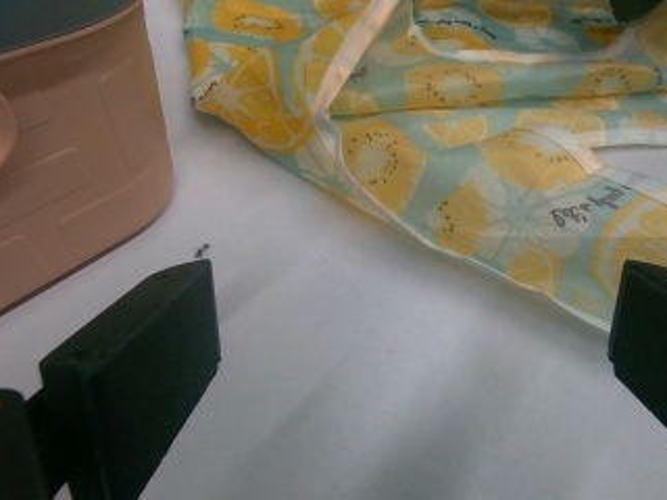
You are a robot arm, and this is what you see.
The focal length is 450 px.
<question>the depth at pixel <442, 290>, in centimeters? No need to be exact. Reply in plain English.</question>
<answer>Close to 16 cm.</answer>
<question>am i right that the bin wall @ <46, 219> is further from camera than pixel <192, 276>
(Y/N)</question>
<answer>Y</answer>
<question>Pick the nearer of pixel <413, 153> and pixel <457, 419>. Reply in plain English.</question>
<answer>Going with pixel <457, 419>.</answer>
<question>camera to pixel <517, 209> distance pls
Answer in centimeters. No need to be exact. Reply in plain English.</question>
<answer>Around 15 cm.</answer>
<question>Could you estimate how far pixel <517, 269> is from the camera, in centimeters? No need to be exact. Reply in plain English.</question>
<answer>The camera is 15 cm from pixel <517, 269>.</answer>
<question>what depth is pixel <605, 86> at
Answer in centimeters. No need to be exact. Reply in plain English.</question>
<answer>It's roughly 22 cm from the lens.</answer>
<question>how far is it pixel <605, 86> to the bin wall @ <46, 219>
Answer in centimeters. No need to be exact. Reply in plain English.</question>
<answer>Roughly 25 cm.</answer>
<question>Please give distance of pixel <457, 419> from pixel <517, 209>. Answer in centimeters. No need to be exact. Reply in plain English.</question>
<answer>Roughly 7 cm.</answer>
